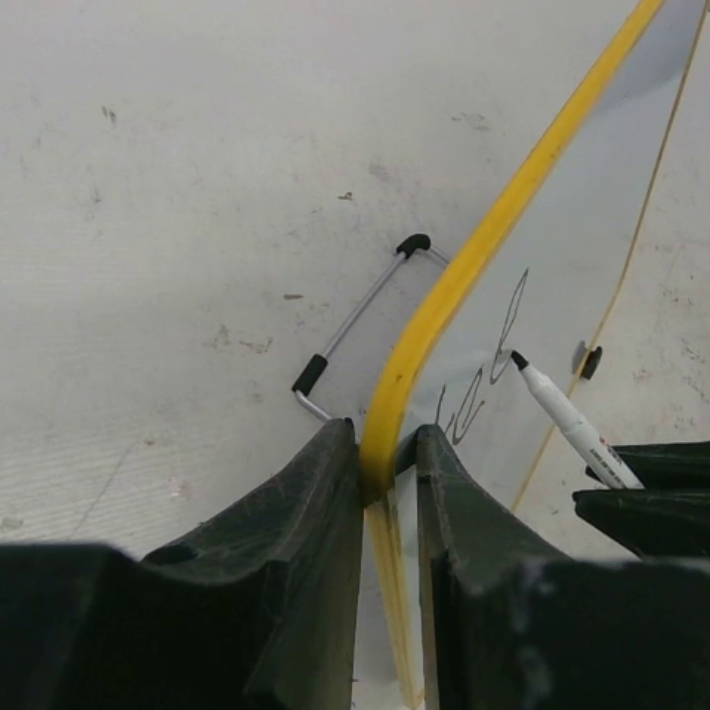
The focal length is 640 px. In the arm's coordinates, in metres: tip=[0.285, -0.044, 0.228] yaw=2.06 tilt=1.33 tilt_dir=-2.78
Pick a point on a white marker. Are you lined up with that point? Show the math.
White marker: pixel (617, 477)
Going straight down, the gripper lands at: (385, 435)
Offset right in the image: about 0.113 m
Offset up in the image: about 0.011 m (measured in the arm's xy plane; from this camera angle, the point appears below the landing spot)
Image right, in the arm's axes = (cos(yaw), sin(yaw)) = (cos(2.06), sin(2.06)) = (-0.470, 0.883)
Image up, in the arm's axes = (-sin(yaw), cos(yaw)) = (-0.883, -0.470)
Move = offset right * image right + offset up * image up = 0.113 * (-0.470, 0.883) + 0.011 * (-0.883, -0.470) = (-0.063, 0.095) m
New position = tip + move = (0.285, -0.044) + (-0.063, 0.095) = (0.222, 0.051) m
Length of the move = sqrt((-0.063)^2 + 0.095^2) = 0.114 m
Lined up (within 0.02 m)? 0.114 >= 0.02, so no
